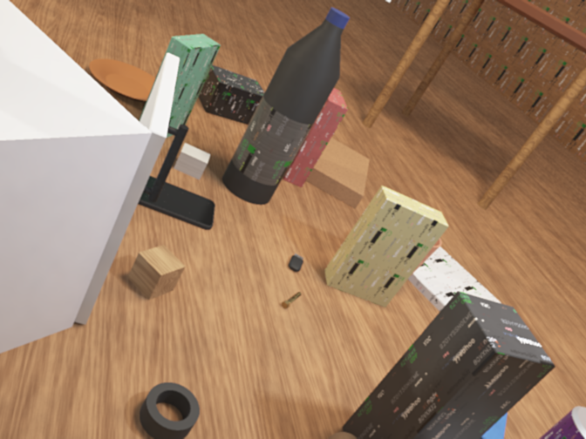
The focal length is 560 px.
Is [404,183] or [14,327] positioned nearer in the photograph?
[14,327]

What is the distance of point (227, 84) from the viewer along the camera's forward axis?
106.9 cm

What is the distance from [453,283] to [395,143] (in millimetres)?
663

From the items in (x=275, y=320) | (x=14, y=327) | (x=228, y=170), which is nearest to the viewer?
(x=14, y=327)

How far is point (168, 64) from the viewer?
0.564 m

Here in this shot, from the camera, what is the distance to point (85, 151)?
0.388 meters

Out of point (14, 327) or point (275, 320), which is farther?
point (275, 320)

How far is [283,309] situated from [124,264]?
8.11 inches

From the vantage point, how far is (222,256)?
737 mm

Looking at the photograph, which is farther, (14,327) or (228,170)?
(228,170)

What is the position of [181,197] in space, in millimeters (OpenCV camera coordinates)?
(-158, -31, 789)

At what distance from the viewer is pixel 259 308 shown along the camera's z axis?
687 mm

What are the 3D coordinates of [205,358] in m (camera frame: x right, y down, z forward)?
(-0.091, 0.145, 0.579)

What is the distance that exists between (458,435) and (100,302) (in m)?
0.370

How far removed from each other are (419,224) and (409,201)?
34 mm

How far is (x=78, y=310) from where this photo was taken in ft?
1.699

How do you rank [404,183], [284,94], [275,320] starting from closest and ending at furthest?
[275,320], [284,94], [404,183]

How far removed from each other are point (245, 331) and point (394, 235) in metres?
0.251

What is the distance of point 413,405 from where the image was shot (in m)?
0.509

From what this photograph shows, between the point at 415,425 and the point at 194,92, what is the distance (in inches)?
25.05

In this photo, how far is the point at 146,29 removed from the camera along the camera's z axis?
1.319m

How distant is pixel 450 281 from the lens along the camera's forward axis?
97.7 cm

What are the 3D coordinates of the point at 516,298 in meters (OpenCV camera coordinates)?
(0.437, 0.154, 1.096)
